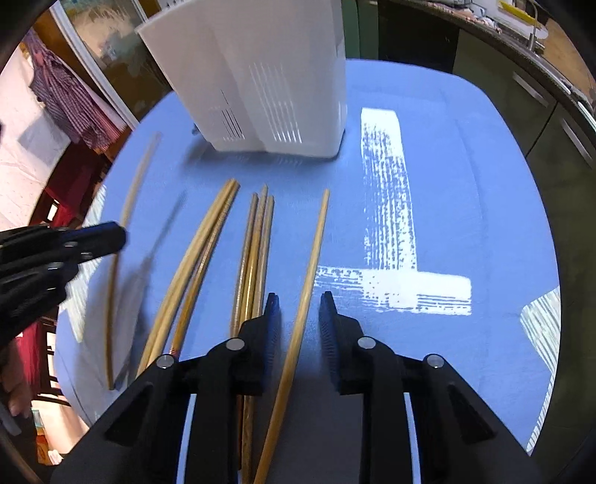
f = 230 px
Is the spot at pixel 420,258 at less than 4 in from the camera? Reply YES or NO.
NO

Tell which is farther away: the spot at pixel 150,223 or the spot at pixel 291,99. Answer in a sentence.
Between the spot at pixel 150,223 and the spot at pixel 291,99, the greater distance from the camera belongs to the spot at pixel 150,223.

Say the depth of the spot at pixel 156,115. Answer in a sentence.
The distance from the camera to the spot at pixel 156,115 comes out to 12.3 in.

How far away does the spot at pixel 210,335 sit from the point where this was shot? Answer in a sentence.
The camera sees the spot at pixel 210,335 at a depth of 5.8 in.

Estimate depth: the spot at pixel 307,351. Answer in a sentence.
The image puts the spot at pixel 307,351 at a depth of 5.3 in.

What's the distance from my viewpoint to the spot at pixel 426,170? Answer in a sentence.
In this image, the depth of the spot at pixel 426,170 is roughly 6.6 in.

